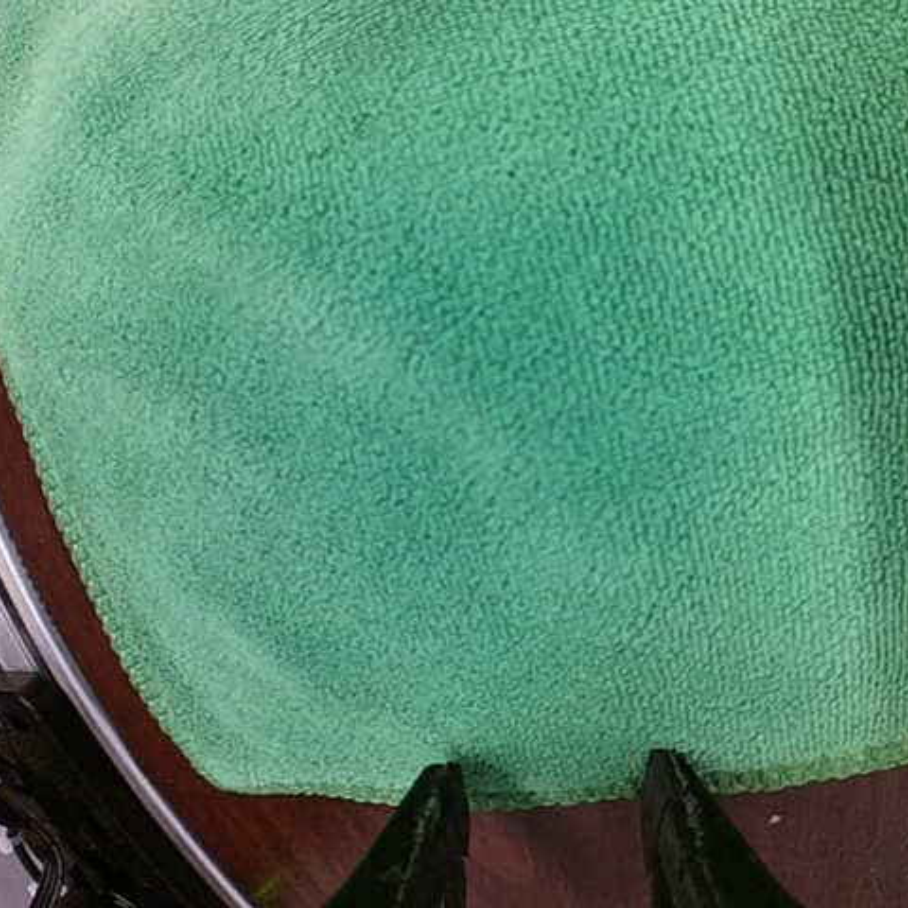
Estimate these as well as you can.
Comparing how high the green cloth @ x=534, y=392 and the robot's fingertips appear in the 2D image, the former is higher.
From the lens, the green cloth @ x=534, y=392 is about 7 centimeters away.
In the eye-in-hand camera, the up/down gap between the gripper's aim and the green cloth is 6 centimeters up.
